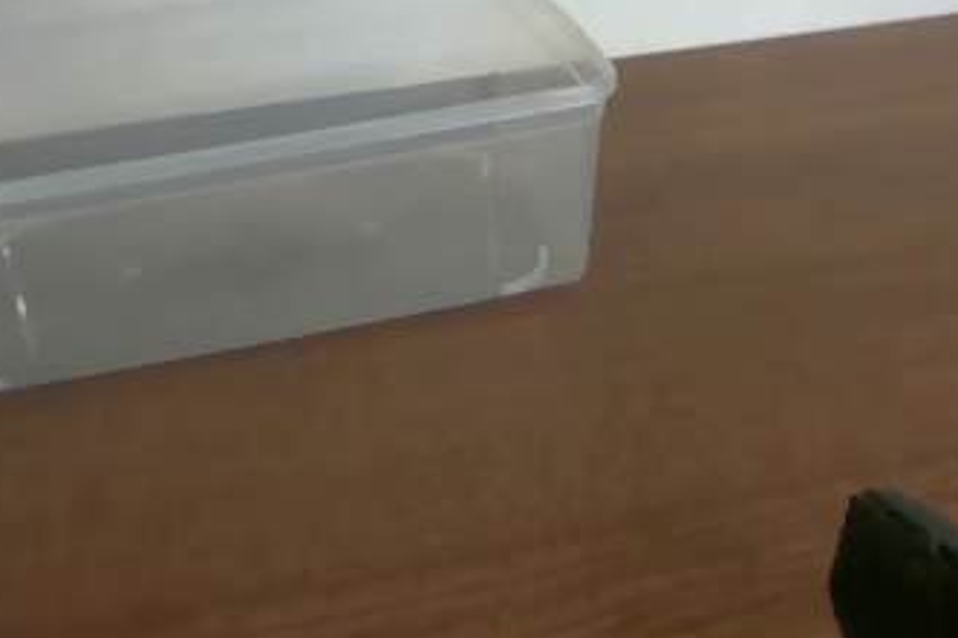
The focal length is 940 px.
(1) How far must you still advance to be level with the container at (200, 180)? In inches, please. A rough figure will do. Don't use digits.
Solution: nine inches
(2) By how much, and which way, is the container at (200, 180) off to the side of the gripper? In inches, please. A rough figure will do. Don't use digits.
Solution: left three inches
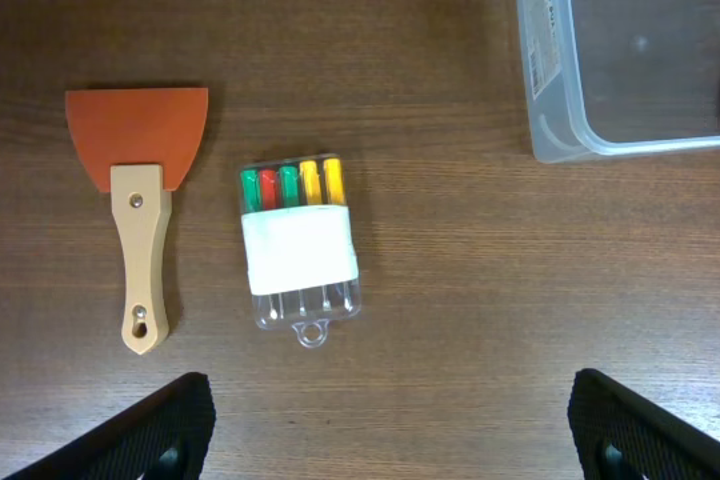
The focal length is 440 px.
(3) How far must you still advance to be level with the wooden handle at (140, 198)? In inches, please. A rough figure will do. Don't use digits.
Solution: eight inches
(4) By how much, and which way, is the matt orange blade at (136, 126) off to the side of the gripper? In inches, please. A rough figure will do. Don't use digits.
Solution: left seven inches
